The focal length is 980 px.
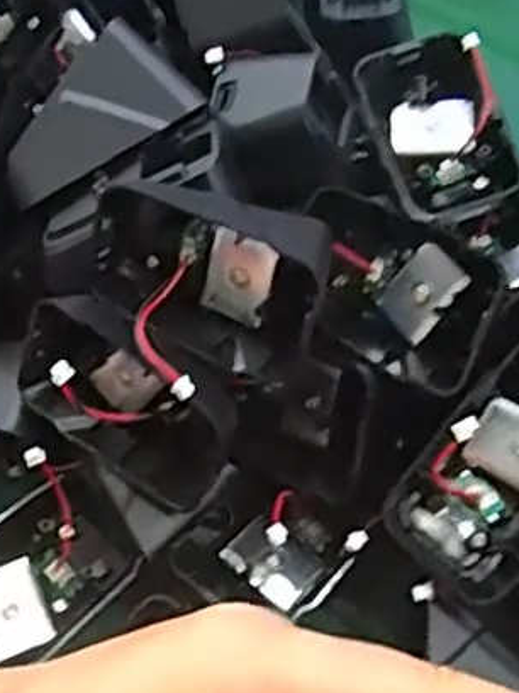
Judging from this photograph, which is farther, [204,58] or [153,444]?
[204,58]

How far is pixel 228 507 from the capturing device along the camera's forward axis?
32.0 cm

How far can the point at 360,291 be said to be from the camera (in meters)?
0.309

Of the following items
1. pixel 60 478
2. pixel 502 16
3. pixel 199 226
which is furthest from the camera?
pixel 502 16

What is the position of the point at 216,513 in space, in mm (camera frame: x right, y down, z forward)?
(-13, 52, 317)

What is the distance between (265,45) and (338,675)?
21.2 cm

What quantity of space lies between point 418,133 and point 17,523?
0.628 ft

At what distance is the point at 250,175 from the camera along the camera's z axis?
32.5 cm

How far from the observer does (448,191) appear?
34.0 cm

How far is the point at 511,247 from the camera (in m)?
0.336

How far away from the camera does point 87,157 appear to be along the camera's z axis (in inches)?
12.24

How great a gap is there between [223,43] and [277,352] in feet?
0.380

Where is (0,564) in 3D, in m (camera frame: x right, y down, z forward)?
(-0.082, 0.069, 0.328)

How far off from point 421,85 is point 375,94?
17mm

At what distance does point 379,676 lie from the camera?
0.200m

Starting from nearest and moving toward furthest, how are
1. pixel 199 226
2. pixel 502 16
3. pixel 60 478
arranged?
pixel 199 226 → pixel 60 478 → pixel 502 16

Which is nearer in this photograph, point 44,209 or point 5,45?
point 44,209

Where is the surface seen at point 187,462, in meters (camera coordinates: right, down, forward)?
(-0.021, 0.034, 0.298)

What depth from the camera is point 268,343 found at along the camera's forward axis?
288 mm

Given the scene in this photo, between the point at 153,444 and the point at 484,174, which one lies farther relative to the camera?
the point at 484,174

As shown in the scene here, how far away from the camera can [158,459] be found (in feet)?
0.992

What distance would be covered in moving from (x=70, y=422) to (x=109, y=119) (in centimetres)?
9.5
